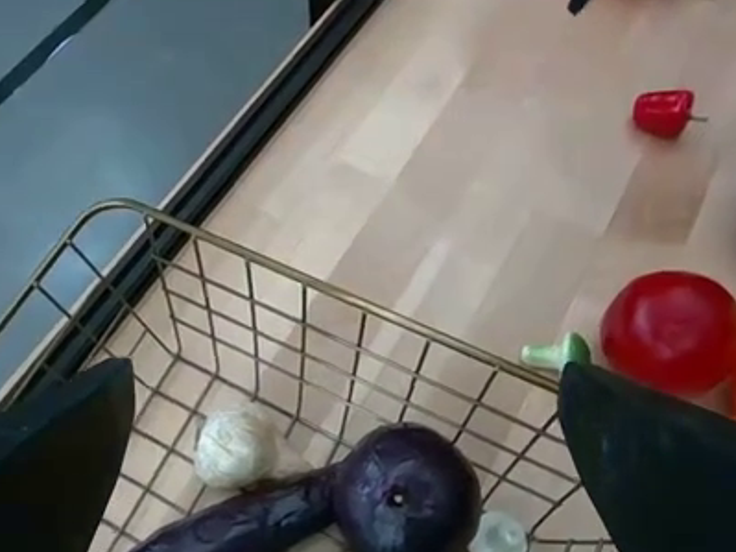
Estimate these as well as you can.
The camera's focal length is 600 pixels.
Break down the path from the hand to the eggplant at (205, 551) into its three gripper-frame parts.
56 mm left, 166 mm down and 130 mm forward.
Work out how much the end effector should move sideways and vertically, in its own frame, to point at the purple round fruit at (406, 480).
37 mm right and 118 mm down.
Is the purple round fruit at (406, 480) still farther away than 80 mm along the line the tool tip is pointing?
Yes.
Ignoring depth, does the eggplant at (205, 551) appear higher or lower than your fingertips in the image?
Lower.
